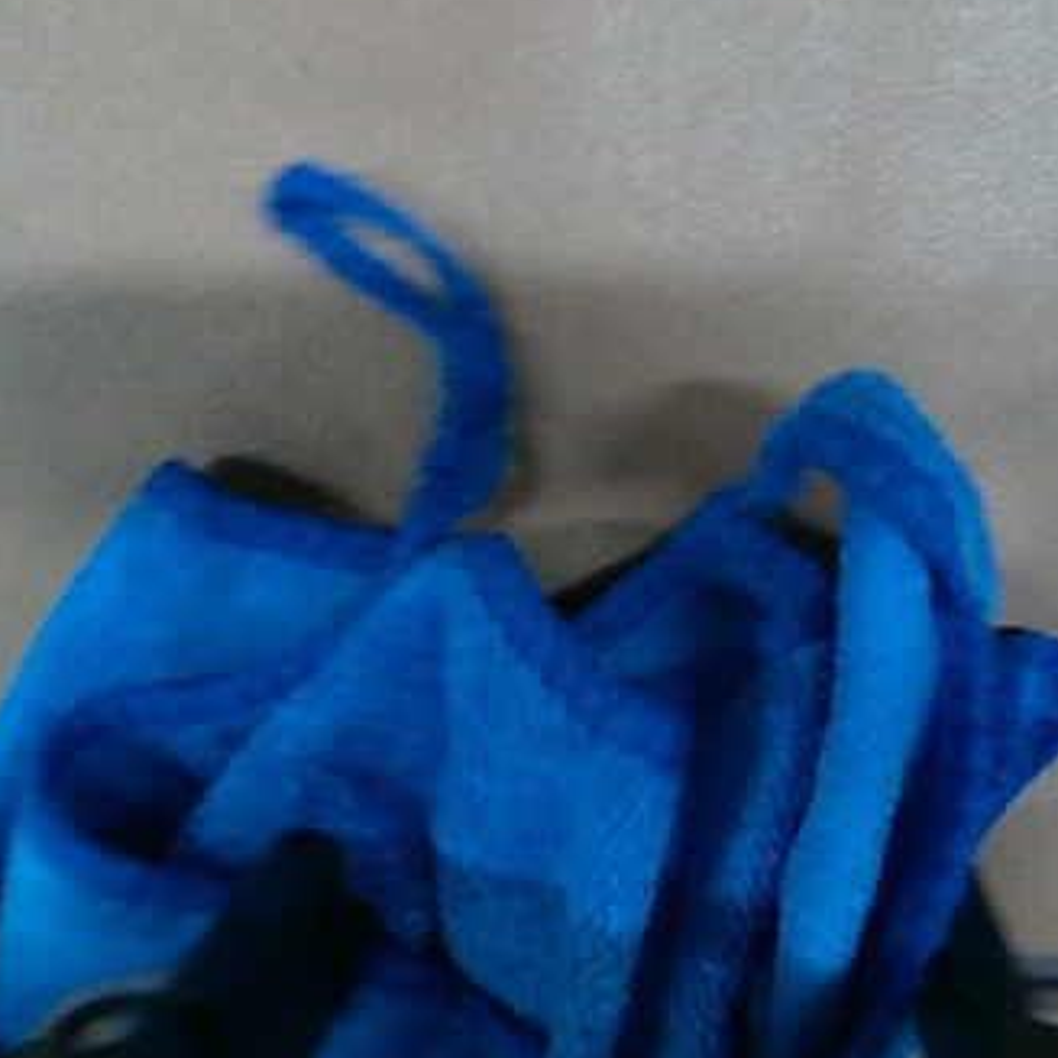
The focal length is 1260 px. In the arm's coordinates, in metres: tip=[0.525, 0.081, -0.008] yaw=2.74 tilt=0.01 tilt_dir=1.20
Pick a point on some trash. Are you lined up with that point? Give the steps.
Trash: at (538, 852)
Spot straight below the gripper: (621, 875)
Gap right in the image: about -0.005 m
Gap up in the image: about 0.022 m
Image right, in the arm's axes = (cos(yaw), sin(yaw)) = (cos(2.74), sin(2.74)) = (-0.920, 0.391)
Image up, in the arm's axes = (-sin(yaw), cos(yaw)) = (-0.391, -0.920)
Move = gap right * image right + gap up * image up = -0.005 * (-0.920, 0.391) + 0.022 * (-0.391, -0.920) = (-0.004, -0.022) m
Goal = tip + move = (0.525, 0.081) + (-0.004, -0.022) = (0.521, 0.059) m
Distance to move = sqrt((-0.004)^2 + (-0.022)^2) = 0.022 m
Lined up (within 0.02 m)? 0.022 >= 0.02, so no
